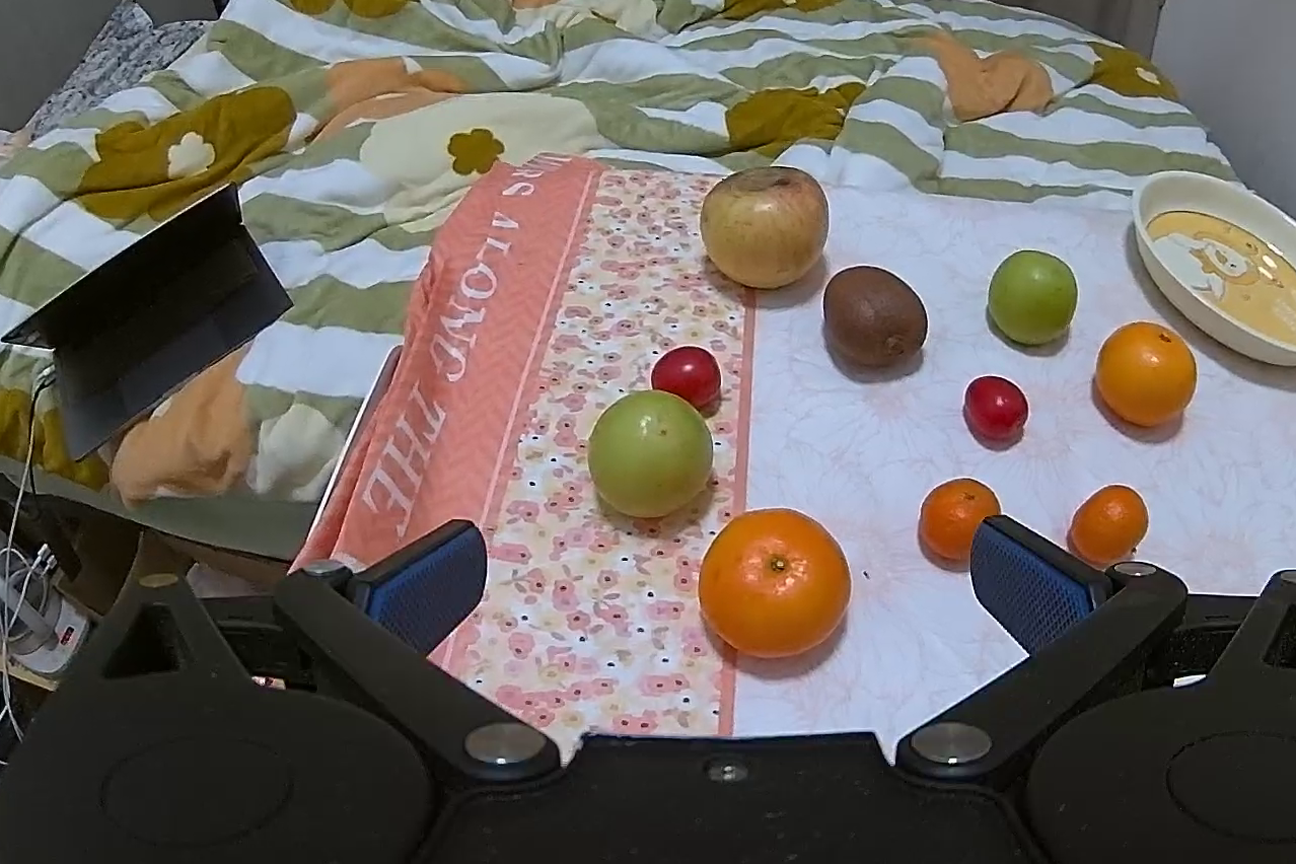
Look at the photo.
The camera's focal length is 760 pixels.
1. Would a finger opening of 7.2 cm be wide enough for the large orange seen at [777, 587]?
Yes.
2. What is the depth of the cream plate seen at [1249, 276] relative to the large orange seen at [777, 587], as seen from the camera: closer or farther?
farther
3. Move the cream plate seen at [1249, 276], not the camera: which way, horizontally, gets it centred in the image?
left
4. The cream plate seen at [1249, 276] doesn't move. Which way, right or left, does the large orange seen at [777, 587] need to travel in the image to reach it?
right
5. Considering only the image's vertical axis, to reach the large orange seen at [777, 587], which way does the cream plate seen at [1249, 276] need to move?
down
